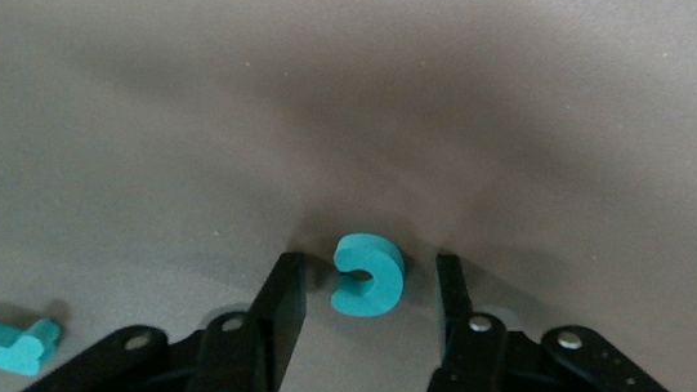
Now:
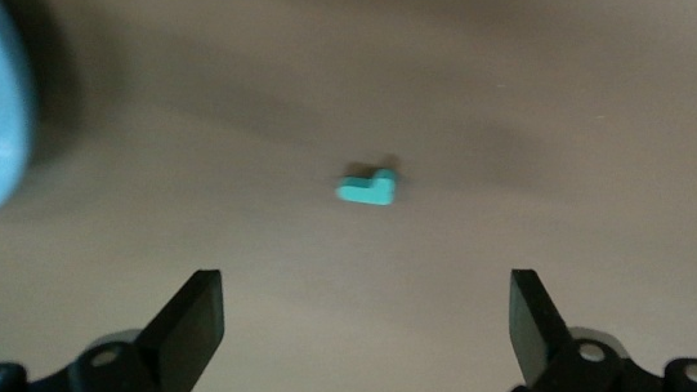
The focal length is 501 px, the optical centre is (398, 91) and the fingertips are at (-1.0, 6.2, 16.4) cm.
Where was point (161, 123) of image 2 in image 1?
out of view
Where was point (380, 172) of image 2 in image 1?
[38, 325]
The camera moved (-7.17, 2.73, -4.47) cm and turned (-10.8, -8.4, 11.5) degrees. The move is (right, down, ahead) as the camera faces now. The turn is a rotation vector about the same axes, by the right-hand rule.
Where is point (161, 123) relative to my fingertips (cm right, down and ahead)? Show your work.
In image 1: out of view, so can't triangulate
Estimated depth ≈ 23.8 cm
Right of the camera = (x − centre x) × depth / focal length = (161 − 398) × 23.8 / 501 = -11.3 cm
Down from the camera = (y − centre y) × depth / focal length = (123 − 91) × 23.8 / 501 = 1.5 cm
Offset = (right, down, depth) − fingertips = (-11.3, 1.5, 23.8) − (-1.0, 6.2, 16.4) = (-10.3, -4.7, 7.4) cm
Between the fingers? no
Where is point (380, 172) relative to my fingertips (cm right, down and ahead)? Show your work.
In image 1: (38, 325)
Lens distortion: small
Without the rotation = (38, 325) rotated by (10.8, 8.4, -11.5) degrees = (195, 255)
Shift in x = 195 − 380 = -185 px
Pixels from centre = 195 − 398 = -203 px
Depth = (focal length × move right − pixels from centre × move ahead) / shift = (501 × (-7.17) − (-203) × (-4.47)) / (-185) = (-3592.17 − 907.41) / (-185) = -4499.58 / (-185) = 24.3 cm
Right of the camera = (x − centre x) × depth / focal length = (380 − 398) × 24.3 / 501 = -0.9 cm
Down from the camera = (y − centre y) × depth / focal length = (172 − 91) × 24.3 / 501 = 3.9 cm
Offset = (right, down, depth) − fingertips = (-0.9, 3.9, 24.3) − (-1.0, 6.2, 16.4) = (0.1, -2.3, 7.9) cm
Between the fingers? no
